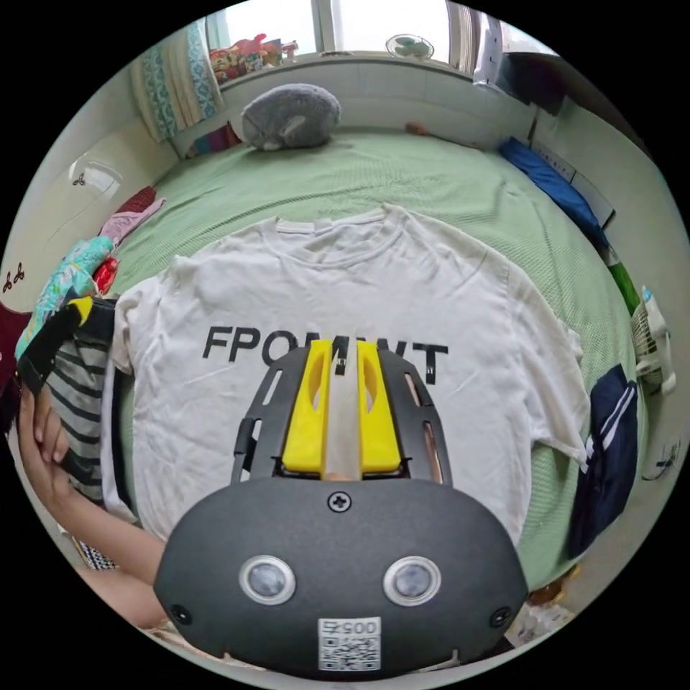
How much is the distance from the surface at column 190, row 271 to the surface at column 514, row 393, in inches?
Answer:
roughly 19.0 inches
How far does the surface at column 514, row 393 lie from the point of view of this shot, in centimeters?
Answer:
Approximately 16.8 centimeters.
